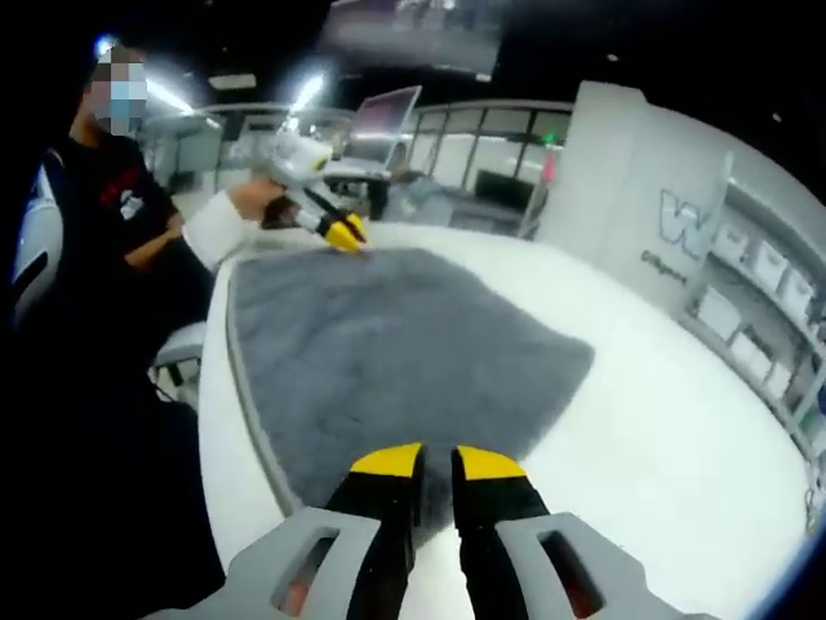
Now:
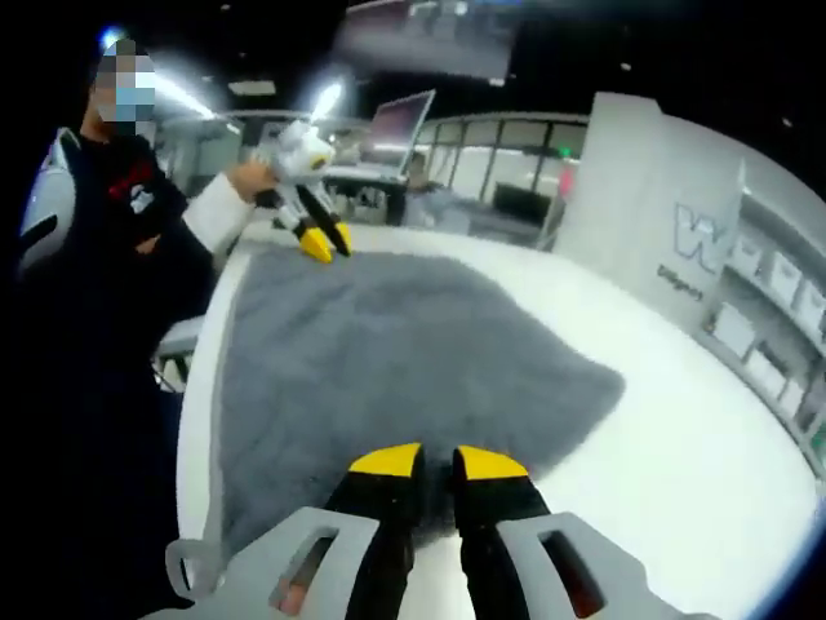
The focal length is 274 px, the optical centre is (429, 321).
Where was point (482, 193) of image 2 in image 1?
[463, 180]
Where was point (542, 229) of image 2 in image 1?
[525, 215]
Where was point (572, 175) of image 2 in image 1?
[555, 161]
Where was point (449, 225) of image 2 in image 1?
[432, 214]
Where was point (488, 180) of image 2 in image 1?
[470, 167]
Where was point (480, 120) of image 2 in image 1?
[463, 108]
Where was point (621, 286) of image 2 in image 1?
[605, 271]
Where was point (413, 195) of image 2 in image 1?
[395, 186]
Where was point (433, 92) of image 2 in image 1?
[419, 87]
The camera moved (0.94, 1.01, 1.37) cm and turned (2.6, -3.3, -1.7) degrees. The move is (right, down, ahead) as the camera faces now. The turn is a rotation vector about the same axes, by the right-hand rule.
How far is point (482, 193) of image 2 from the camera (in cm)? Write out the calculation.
Match in image 1: (463, 180)
Lens distortion: too large to triangulate
Depth ≈ 406.5 cm
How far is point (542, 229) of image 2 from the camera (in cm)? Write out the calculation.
Match in image 1: (525, 215)
Lens distortion: too large to triangulate
Depth ≈ 253.4 cm
